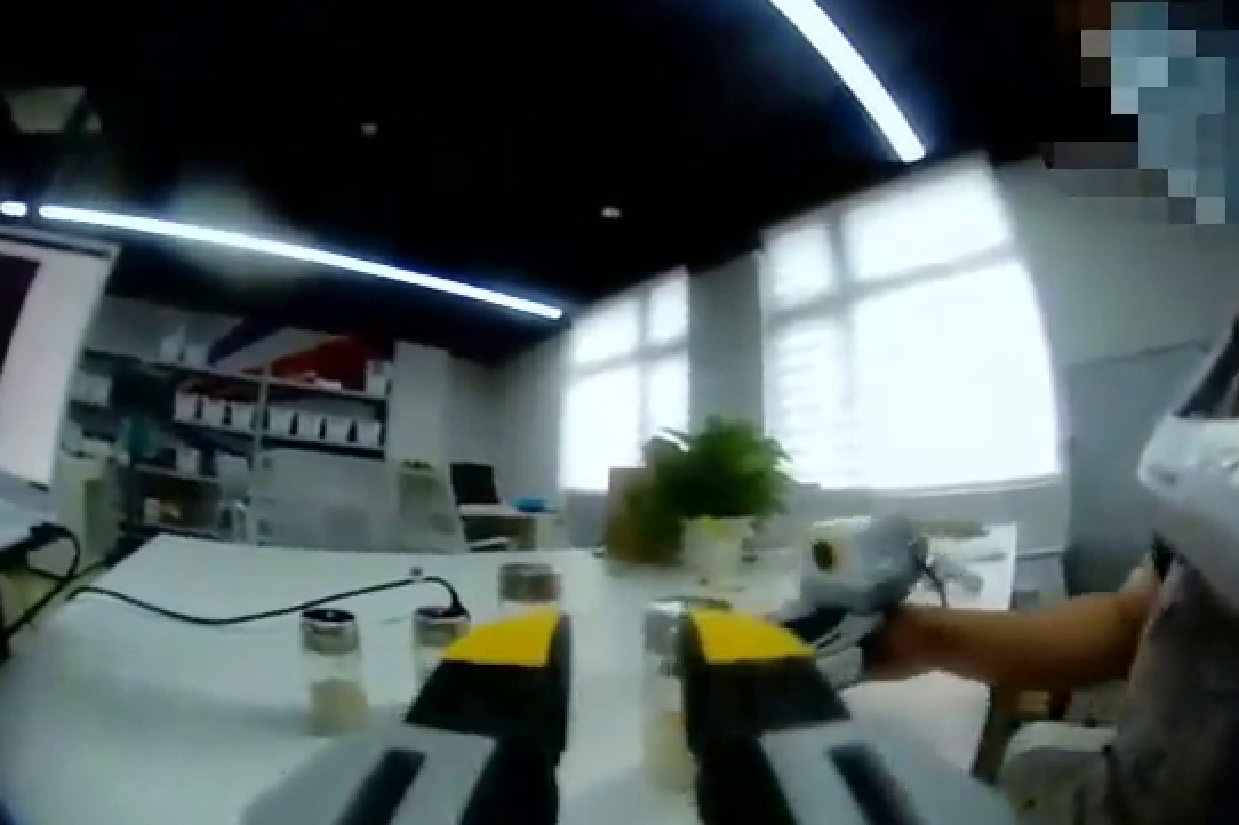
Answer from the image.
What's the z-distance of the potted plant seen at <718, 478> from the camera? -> 1.084 m.
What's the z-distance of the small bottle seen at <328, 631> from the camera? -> 0.249 m.
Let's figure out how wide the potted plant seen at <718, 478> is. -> 0.328 m.
